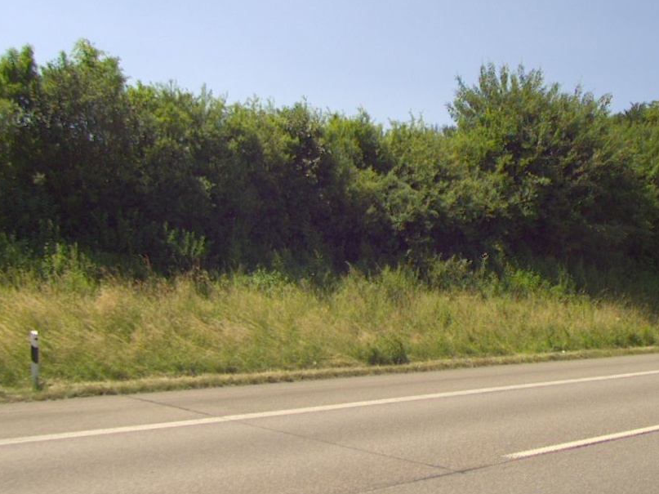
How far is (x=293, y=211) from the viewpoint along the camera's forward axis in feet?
82.6

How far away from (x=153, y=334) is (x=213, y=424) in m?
7.98

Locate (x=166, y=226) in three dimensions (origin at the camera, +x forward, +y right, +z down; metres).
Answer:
(20.68, -4.12, -0.49)

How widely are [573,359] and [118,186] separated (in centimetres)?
1252

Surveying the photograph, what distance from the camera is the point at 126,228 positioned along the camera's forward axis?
20562 millimetres

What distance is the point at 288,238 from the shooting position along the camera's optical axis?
82.0 ft

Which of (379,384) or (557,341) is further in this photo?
(557,341)

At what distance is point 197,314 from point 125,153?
6886mm

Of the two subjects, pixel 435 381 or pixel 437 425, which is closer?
pixel 437 425

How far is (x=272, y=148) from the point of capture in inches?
946

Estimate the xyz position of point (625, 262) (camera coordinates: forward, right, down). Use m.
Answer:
(37.81, 13.88, 0.71)

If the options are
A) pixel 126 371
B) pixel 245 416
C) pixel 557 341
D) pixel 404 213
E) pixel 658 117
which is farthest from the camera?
pixel 658 117

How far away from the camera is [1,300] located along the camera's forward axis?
16.5 metres

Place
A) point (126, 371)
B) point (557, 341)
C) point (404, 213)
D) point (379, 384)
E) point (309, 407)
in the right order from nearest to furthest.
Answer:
point (309, 407), point (379, 384), point (126, 371), point (557, 341), point (404, 213)

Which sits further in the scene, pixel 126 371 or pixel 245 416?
pixel 126 371

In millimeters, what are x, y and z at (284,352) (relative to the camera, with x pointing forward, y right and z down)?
(18059, -996, 2272)

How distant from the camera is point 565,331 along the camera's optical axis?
25.5 meters

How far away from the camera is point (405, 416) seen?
33.4 ft

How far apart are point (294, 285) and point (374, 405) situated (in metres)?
10.8

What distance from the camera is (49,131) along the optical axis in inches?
802

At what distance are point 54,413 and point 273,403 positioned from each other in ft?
9.65

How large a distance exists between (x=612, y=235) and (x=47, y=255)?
23.0m

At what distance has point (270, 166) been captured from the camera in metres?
25.0
